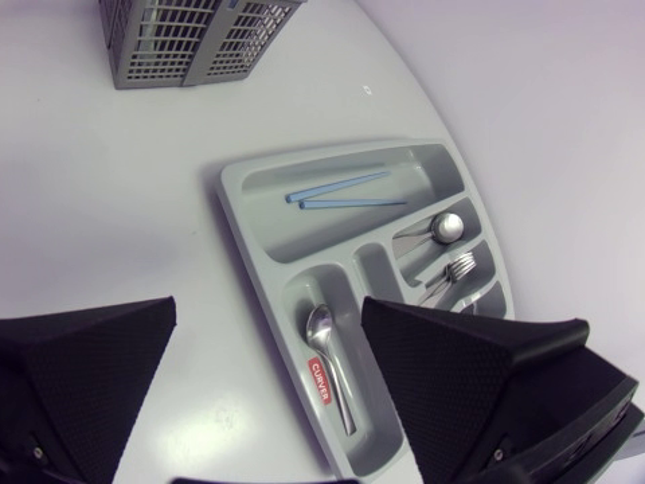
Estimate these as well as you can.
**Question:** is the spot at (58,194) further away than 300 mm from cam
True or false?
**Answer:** False.

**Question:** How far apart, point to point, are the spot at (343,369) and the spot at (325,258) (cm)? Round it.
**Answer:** About 10 cm apart.

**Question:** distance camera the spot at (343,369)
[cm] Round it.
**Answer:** Around 25 cm.

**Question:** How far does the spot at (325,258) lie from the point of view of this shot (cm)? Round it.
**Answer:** Somewhere near 23 cm.

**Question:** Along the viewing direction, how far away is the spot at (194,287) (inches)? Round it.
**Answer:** Estimated at 8 in.

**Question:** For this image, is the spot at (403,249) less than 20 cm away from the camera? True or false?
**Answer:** False.

